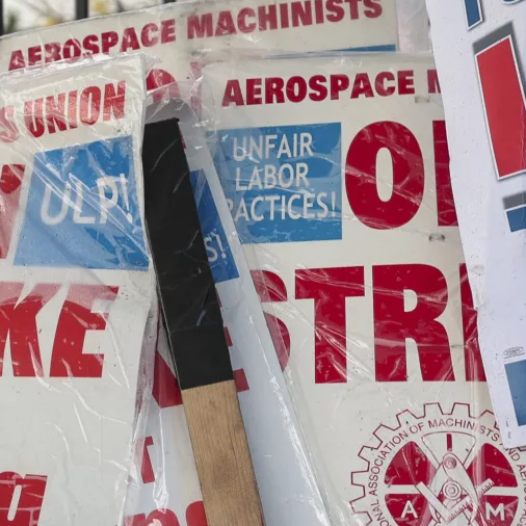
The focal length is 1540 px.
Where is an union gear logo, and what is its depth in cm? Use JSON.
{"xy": [448, 492], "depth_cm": 113.7}
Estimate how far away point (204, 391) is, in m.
1.134
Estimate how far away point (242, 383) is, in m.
1.167
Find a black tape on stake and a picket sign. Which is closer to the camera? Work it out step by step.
Black tape on stake: pixel (181, 262), depth ~ 117.3 cm
Picket sign: pixel (233, 29), depth ~ 131.1 cm
Comparison: 117.3 < 131.1
Closer to the camera: black tape on stake
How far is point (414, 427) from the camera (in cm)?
115.0
